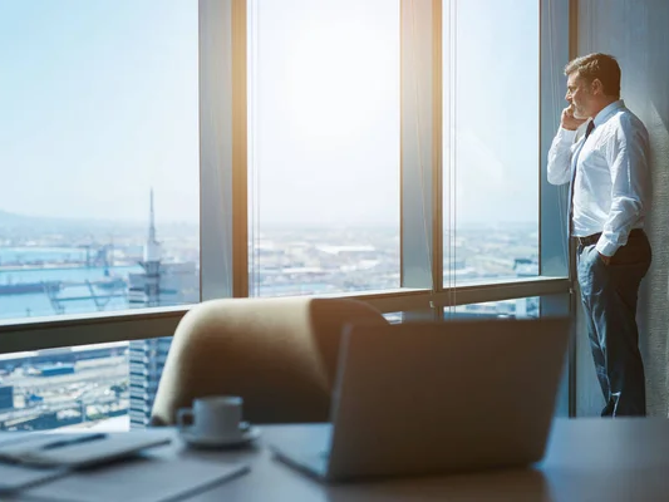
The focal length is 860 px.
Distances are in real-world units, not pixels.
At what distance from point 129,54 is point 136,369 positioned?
42.4 inches

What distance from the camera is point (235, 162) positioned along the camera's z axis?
126 inches

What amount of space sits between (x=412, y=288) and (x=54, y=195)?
186 centimetres

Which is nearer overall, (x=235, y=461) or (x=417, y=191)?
(x=235, y=461)

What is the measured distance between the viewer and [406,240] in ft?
13.3

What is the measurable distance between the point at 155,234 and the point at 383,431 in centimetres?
199

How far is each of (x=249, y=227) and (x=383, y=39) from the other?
3.95ft

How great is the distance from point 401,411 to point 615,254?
294cm

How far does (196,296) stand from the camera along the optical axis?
319 centimetres

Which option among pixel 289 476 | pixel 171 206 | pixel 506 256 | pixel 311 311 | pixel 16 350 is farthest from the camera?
pixel 506 256

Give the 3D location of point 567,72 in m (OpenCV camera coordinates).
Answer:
(1.11, -0.85, 4.08)

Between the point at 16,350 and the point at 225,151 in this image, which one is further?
the point at 225,151

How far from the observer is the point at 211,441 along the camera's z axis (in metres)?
1.35

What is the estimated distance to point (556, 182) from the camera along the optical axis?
4408mm

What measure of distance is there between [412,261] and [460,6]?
125 centimetres

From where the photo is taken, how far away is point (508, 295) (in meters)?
4.47

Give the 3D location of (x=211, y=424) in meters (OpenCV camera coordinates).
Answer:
(-0.20, 0.28, 1.37)

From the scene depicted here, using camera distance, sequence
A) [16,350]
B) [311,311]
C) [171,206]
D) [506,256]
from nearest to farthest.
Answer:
1. [311,311]
2. [16,350]
3. [171,206]
4. [506,256]

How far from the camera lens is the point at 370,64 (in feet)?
12.5

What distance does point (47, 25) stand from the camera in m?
2.69

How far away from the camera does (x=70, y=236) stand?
2765mm

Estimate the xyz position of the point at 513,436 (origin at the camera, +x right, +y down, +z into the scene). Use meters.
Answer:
(0.25, 0.26, 1.22)

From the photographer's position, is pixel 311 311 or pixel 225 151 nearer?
pixel 311 311
